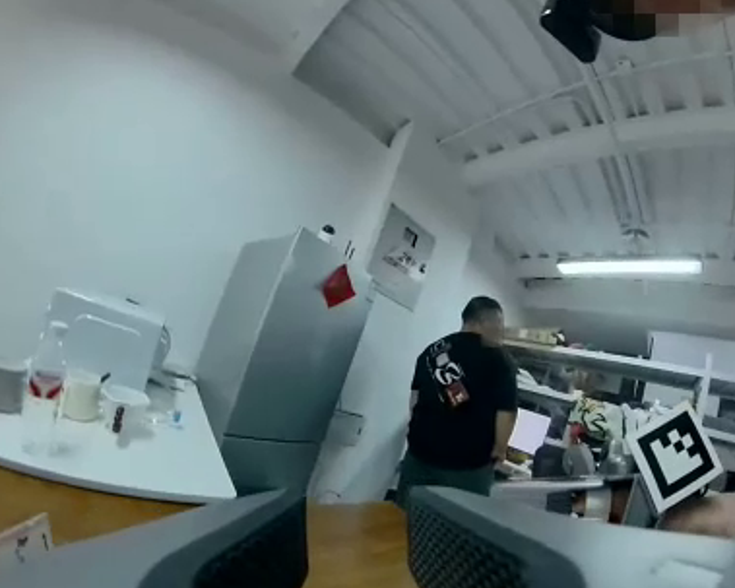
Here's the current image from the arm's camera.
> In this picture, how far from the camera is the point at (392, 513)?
0.67 metres
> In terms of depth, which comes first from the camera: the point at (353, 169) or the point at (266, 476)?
The point at (266, 476)
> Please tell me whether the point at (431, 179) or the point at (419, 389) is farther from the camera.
The point at (431, 179)
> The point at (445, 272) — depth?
2.37 metres
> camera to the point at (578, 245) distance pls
2.75 metres
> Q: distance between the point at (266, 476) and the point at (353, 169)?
1.97 metres
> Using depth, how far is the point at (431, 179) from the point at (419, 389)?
1.64 metres
